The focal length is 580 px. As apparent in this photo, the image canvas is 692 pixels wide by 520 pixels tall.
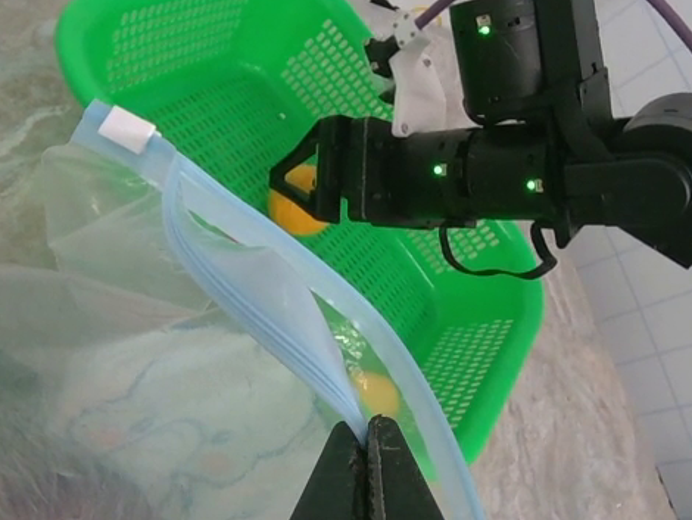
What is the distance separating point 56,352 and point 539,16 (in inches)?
11.34

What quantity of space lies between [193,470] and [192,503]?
0.057 feet

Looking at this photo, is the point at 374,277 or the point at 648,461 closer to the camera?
the point at 374,277

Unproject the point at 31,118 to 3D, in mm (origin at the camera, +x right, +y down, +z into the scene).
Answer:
(-210, -94, 385)

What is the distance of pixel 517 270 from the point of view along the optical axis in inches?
19.71

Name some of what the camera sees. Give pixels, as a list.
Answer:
- zipper [246,301]

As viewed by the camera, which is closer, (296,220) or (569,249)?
(296,220)

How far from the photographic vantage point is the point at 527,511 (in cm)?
52.3

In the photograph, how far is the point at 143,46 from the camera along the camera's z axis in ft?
1.306

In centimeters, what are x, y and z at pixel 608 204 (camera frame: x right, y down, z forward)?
(13.1, -2.8, 28.4)

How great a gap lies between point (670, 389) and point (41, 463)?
73.8cm

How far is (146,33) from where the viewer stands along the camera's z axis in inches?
15.34

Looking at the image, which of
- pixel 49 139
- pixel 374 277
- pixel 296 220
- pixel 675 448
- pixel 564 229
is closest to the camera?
pixel 564 229

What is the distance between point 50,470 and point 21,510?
19mm

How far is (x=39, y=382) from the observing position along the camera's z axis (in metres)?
0.276

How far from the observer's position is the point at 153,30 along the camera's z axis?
39.3 centimetres

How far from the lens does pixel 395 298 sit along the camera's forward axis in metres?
0.520

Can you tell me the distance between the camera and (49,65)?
0.407m
